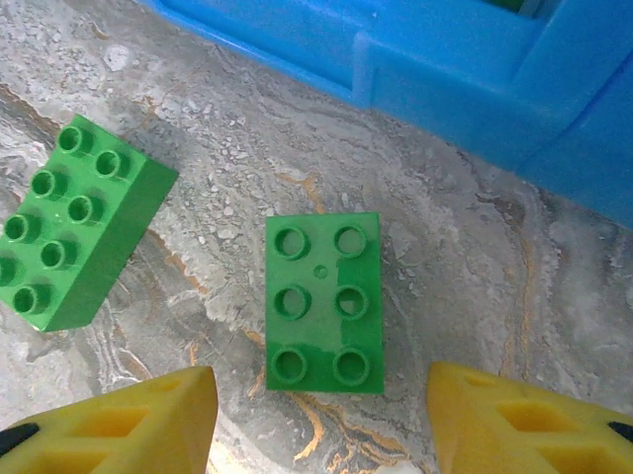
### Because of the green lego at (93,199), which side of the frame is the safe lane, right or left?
right

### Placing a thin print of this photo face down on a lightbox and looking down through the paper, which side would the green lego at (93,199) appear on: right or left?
right

